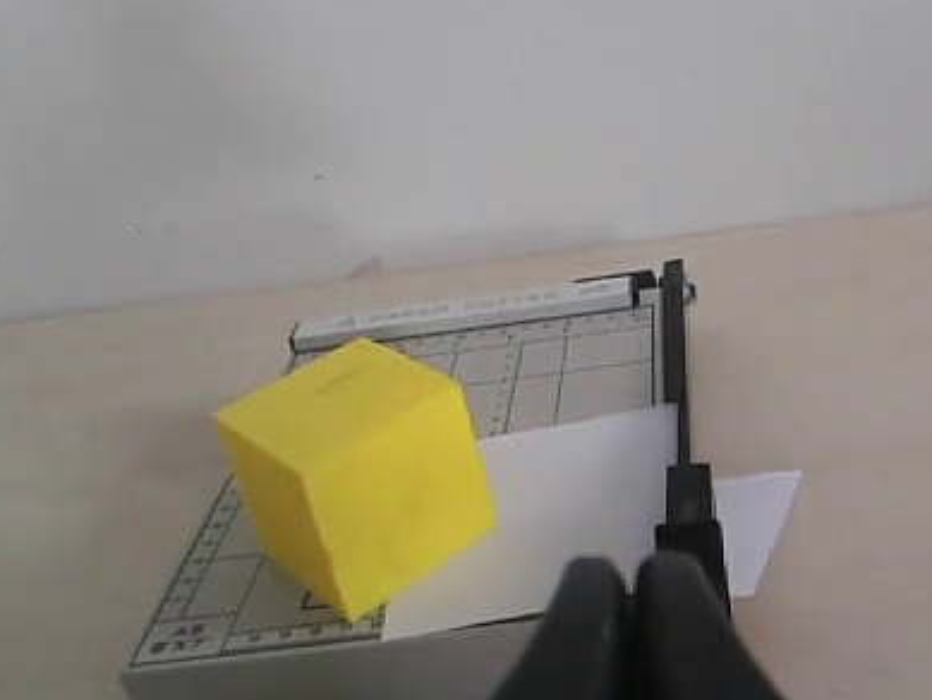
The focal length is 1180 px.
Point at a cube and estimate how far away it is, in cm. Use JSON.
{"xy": [355, 451], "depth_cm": 36.7}
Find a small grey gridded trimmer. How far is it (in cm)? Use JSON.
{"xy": [243, 650], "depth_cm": 38.3}
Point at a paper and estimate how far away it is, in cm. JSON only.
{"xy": [578, 487], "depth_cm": 42.9}
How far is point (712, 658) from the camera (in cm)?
9.4
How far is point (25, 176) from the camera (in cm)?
70.5
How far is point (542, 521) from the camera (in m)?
0.415
